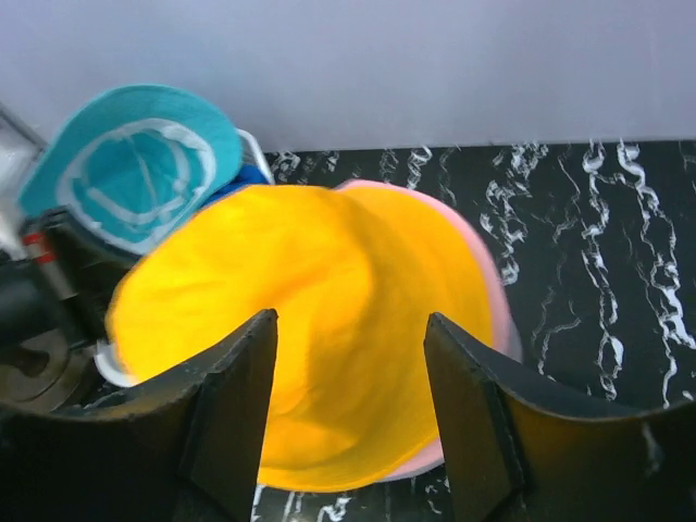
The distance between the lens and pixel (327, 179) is 62.5 centimetres.
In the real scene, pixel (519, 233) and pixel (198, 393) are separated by 47.4 centimetres, point to point.
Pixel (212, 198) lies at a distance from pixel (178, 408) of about 47.7 centimetres.
